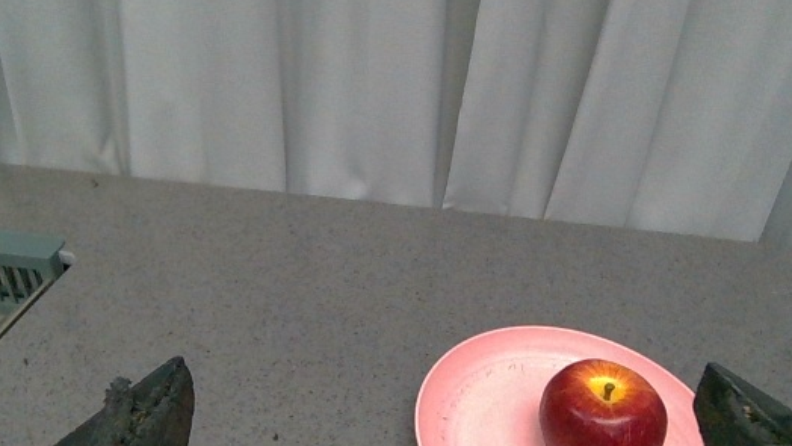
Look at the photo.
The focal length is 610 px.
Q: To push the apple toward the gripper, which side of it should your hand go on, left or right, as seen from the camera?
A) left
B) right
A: B) right
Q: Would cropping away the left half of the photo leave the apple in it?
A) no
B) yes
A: B) yes
